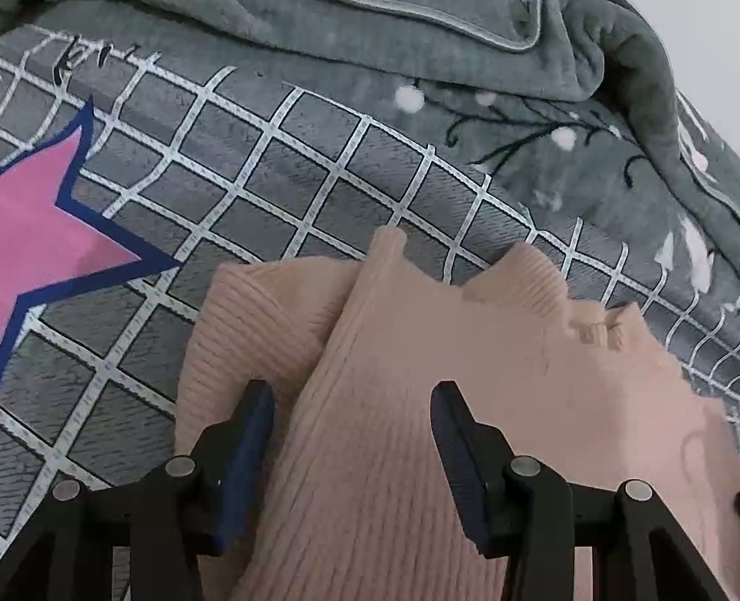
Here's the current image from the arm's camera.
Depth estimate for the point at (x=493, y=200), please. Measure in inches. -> About 9.4 in.
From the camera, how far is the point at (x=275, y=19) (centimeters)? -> Around 19.8 cm.
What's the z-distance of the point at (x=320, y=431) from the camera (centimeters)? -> I'd say 11.4 cm.
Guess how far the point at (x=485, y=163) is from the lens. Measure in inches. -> I'd estimate 9.6 in.
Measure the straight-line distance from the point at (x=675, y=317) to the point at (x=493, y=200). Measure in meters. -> Close to 0.187 m.
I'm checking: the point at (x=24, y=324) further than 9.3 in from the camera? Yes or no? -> no
